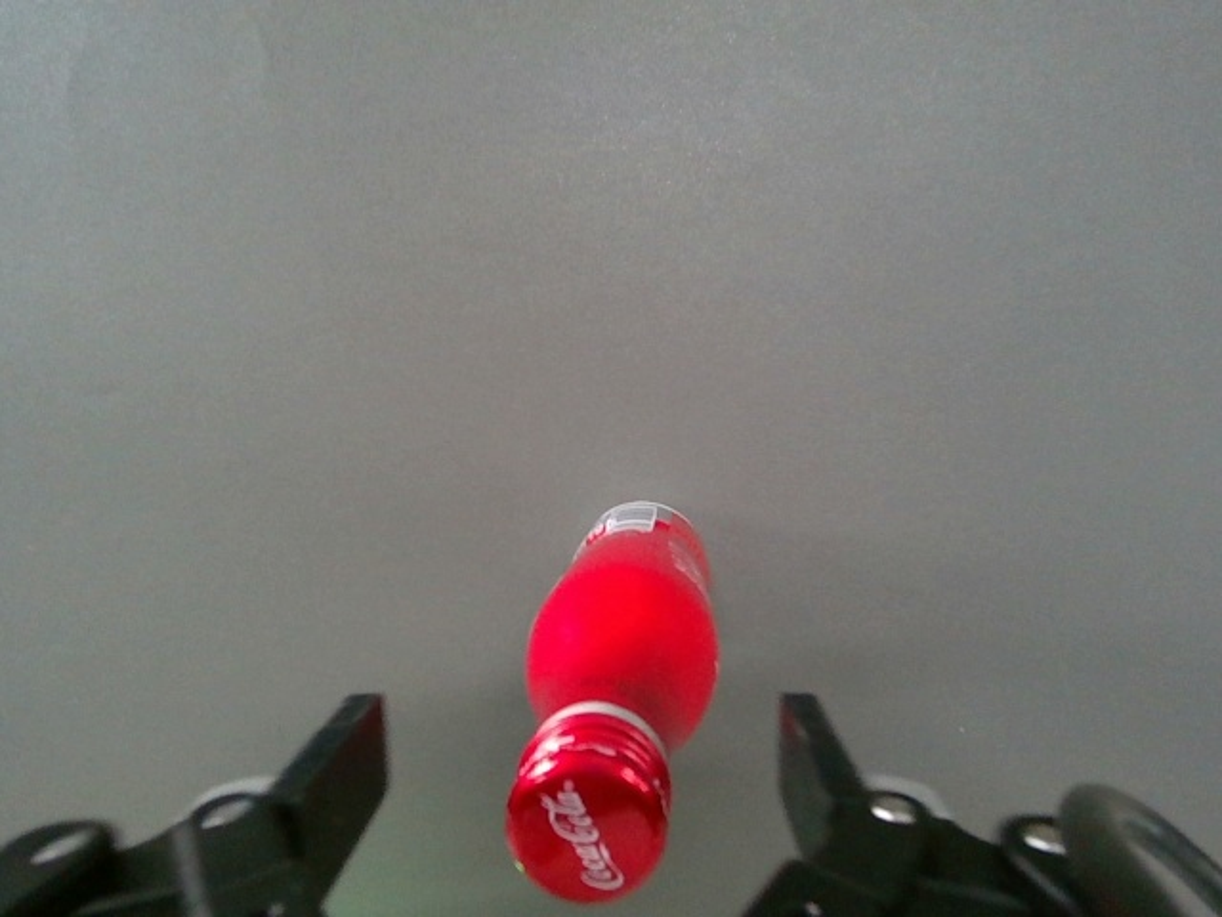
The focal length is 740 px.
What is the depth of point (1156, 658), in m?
0.298
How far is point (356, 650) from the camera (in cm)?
31.5
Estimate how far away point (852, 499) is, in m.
0.298
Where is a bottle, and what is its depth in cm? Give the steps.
Location: (621, 650)
Endpoints: (526, 674), (695, 727)
Apparent span = sqrt((695 - 526)^2 + (727 - 674)^2) = 177 px
Actual span: about 3.9 cm
Distance from the camera = focal length * actual span / apparent span = 740 * 3.9 / 177 = 16.3 cm
